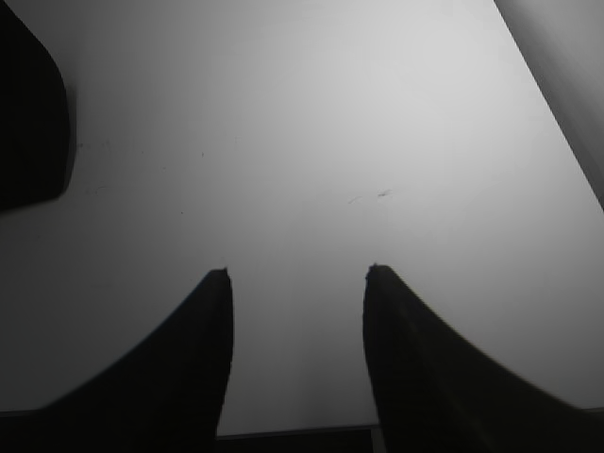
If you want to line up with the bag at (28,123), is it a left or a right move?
In this image, the bag at (28,123) sits on the gripper's left.
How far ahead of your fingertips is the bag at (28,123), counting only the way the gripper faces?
The axial distance from the jaws to the bag at (28,123) is 26.3 cm.
